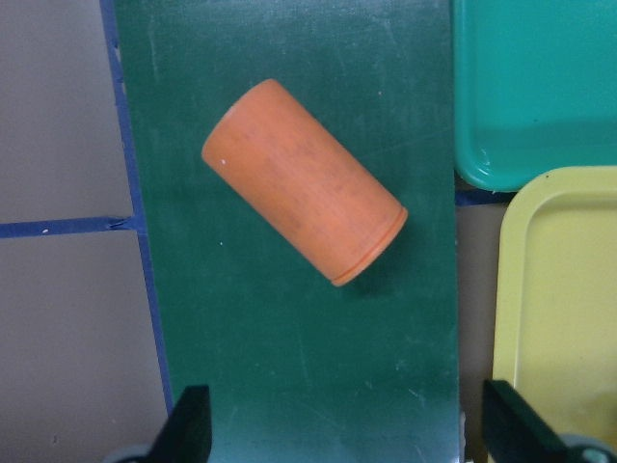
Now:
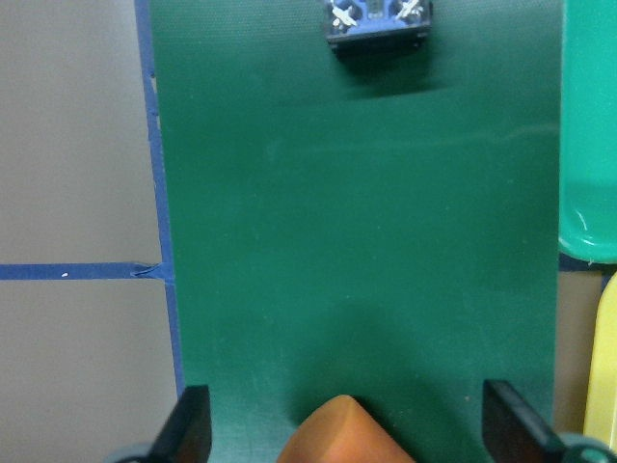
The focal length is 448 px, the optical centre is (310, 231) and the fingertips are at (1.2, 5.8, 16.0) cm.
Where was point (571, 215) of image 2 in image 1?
[477, 153]
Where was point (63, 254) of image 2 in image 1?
[42, 210]
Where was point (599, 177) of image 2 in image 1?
[502, 123]
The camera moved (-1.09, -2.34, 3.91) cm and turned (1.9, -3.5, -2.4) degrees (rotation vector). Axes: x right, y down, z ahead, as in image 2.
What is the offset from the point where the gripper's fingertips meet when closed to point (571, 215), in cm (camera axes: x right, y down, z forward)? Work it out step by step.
In image 1: (477, 153)
Lens distortion: small
Without the rotation = (477, 153) rotated by (-1.9, 3.5, 2.4) degrees = (511, 174)
Disparity in x = 511 - 571 = -60 px
Pixels from centre = 511 - 310 = 201 px
Depth = (focal length * move right - pixels from centre * move ahead) / disparity = (448 * (-1.09) - 201 * 3.91) / (-60) = (-488.32 - 785.91) / (-60) = -1274.23 / (-60) = 21.2 cm
Right of the camera = (x - centre x) * depth / focal length = (571 - 310) * 21.2 / 448 = 12.4 cm
Down from the camera = (y - centre y) * depth / focal length = (215 - 231) * 21.2 / 448 = -0.8 cm
Offset = (right, down, depth) - fingertips = (12.4, -0.8, 21.2) - (1.2, 5.8, 16.0) = (11.2, -6.6, 5.2) cm
Would the fingertips close on that exact spot? no
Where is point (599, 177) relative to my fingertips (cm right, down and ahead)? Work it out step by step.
In image 1: (502, 123)
Lens distortion: small
Without the rotation = (502, 123) rotated by (-1.9, 3.5, 2.4) degrees = (538, 145)
Disparity in x = 538 - 599 = -61 px
Pixels from centre = 538 - 310 = 228 px
Depth = (focal length * move right - pixels from centre * move ahead) / disparity = (448 * (-1.09) - 228 * 3.91) / (-61) = (-488.32 - 891.48) / (-61) = -1379.8 / (-61) = 22.6 cm
Right of the camera = (x - centre x) * depth / focal length = (599 - 310) * 22.6 / 448 = 14.6 cm
Down from the camera = (y - centre y) * depth / focal length = (177 - 231) * 22.6 / 448 = -2.7 cm
Offset = (right, down, depth) - fingertips = (14.6, -2.7, 22.6) - (1.2, 5.8, 16.0) = (13.4, -8.5, 6.6) cm
Would the fingertips close on that exact spot? no
